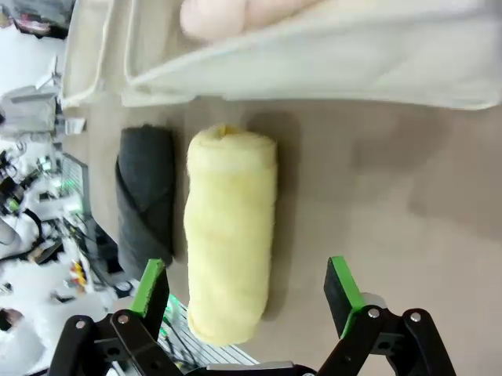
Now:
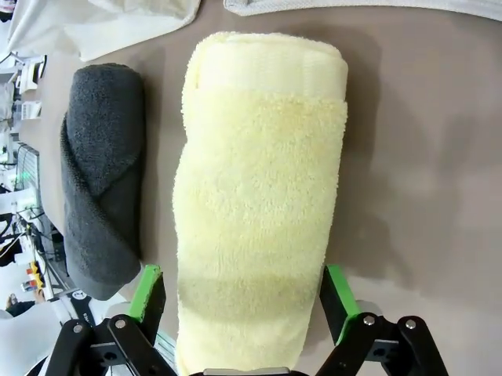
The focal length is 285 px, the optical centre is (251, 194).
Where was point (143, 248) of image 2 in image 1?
[174, 248]
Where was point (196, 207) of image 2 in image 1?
[194, 225]
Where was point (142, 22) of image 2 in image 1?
[166, 94]
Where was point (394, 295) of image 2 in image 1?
[314, 280]
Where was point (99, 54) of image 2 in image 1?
[136, 104]
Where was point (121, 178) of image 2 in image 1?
[159, 202]
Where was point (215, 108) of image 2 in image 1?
[200, 178]
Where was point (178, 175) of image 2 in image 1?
[186, 209]
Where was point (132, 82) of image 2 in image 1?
[163, 138]
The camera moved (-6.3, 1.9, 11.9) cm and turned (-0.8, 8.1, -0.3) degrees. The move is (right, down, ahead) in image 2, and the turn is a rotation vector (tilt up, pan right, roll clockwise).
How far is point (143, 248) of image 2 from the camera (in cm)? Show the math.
In image 1: (174, 248)
Lens distortion: too large to triangulate
Estimated depth ≈ 29.9 cm
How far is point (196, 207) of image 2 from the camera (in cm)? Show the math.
In image 1: (194, 225)
Lens distortion: small
With the camera's turn undone = (194, 225) rotated by (0.8, -8.1, 0.3) degrees = (151, 222)
Shift in x = 151 - 196 = -45 px
Pixels from centre = 151 - 251 = -100 px
Depth = (focal length · move right - pixels from centre · move ahead) / shift = (285 · (-6.3) - (-100) · 11.9) / (-45) = (-1795.5 - (-1190)) / (-45) = -605.5 / (-45) = 13.5 cm
